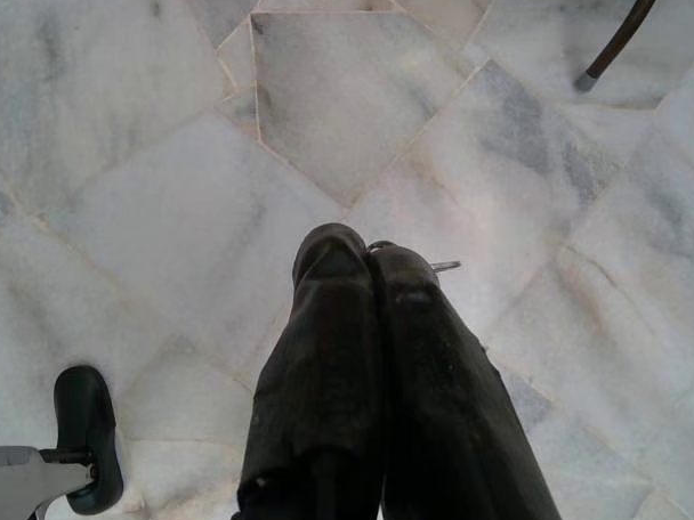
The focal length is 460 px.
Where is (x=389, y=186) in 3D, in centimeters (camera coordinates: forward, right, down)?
(68.7, 6.3, -10.8)

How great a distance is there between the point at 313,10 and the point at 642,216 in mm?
594

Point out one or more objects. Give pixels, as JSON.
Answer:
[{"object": "keys", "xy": [436, 267]}]

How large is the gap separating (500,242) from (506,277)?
53 mm

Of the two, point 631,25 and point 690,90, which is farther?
point 690,90

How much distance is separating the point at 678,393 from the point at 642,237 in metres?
0.236

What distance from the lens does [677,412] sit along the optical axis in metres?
0.690

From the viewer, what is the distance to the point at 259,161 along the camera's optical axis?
0.680 metres

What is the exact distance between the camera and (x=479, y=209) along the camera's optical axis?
69.5cm

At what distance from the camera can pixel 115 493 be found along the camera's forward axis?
1.995 feet

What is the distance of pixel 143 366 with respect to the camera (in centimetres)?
64.1

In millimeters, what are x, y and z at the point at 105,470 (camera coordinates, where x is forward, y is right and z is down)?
(598, -312, 272)

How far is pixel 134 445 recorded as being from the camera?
630 millimetres

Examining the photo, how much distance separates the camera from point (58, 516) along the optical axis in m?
0.616

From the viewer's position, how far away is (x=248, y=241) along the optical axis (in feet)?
2.184

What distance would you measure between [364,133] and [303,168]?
0.347 feet
